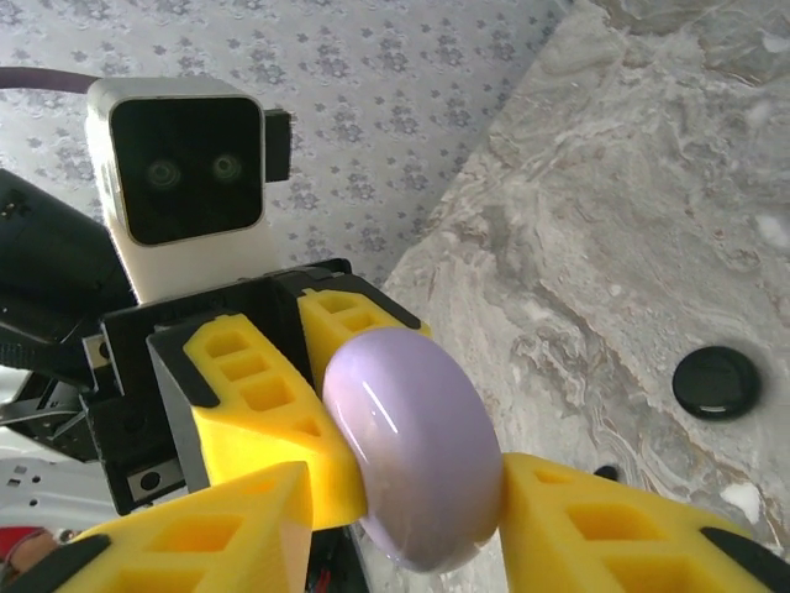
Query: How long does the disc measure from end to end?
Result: ~45 mm
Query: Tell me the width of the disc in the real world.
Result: ~26 mm
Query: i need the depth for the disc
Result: ~80 mm
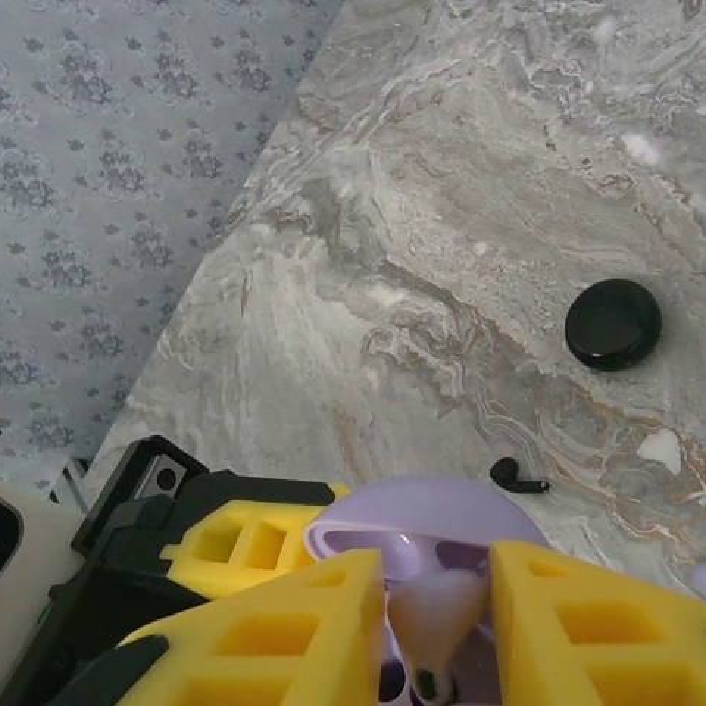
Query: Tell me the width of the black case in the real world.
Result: ~48 mm
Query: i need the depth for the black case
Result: ~288 mm
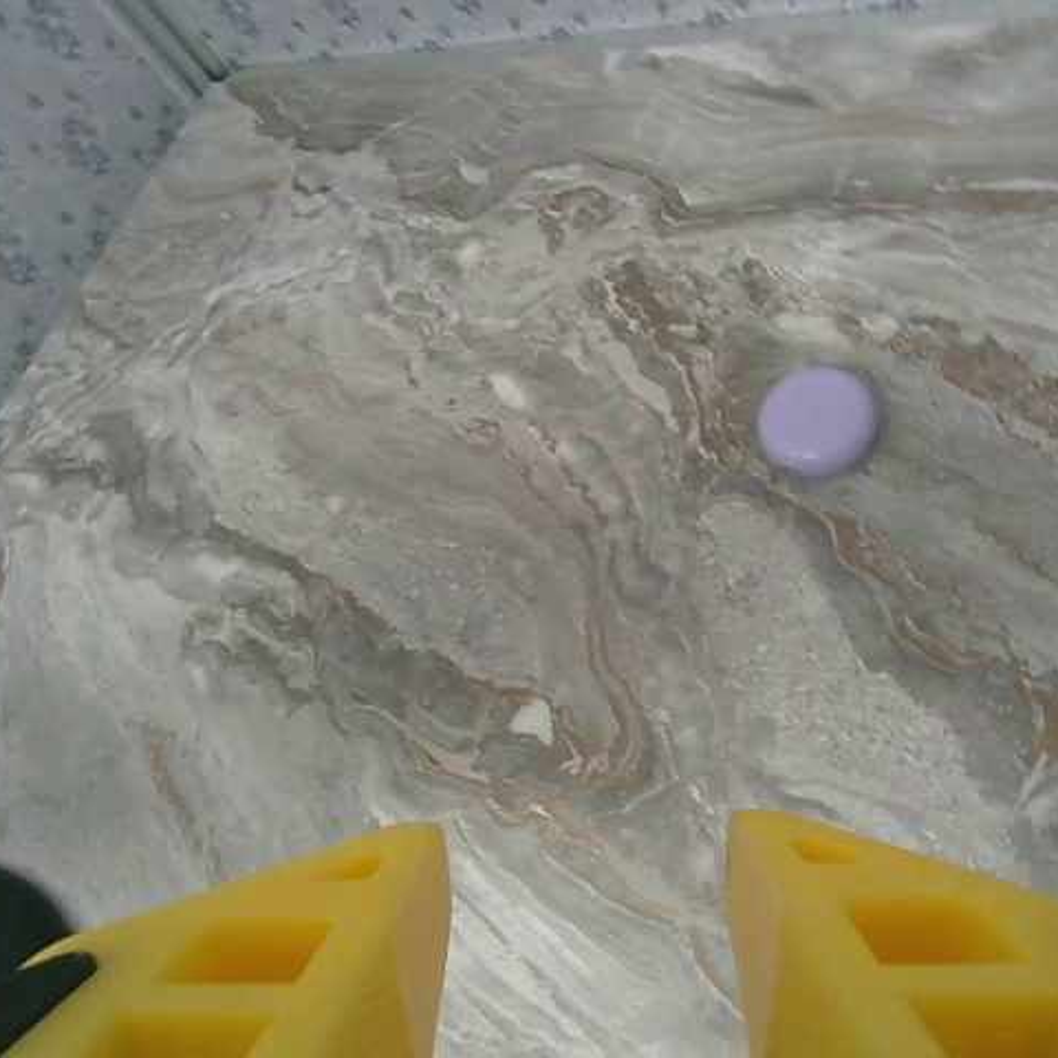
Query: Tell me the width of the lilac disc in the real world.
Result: ~51 mm
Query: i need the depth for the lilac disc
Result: ~362 mm
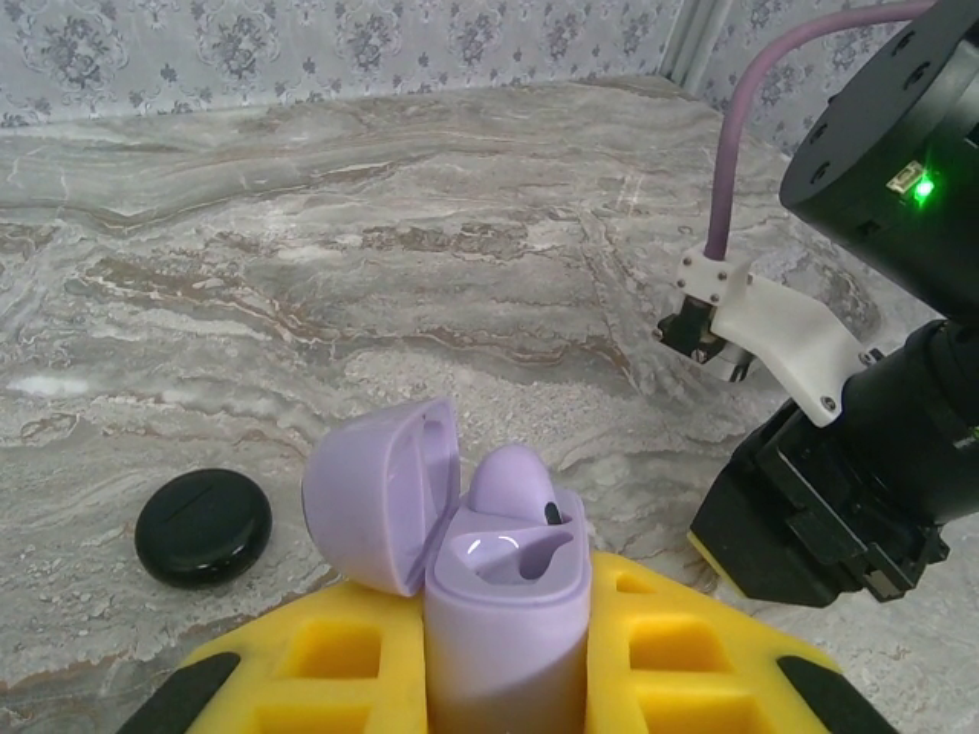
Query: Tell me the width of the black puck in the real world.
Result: ~50 mm
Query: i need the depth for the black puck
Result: ~228 mm
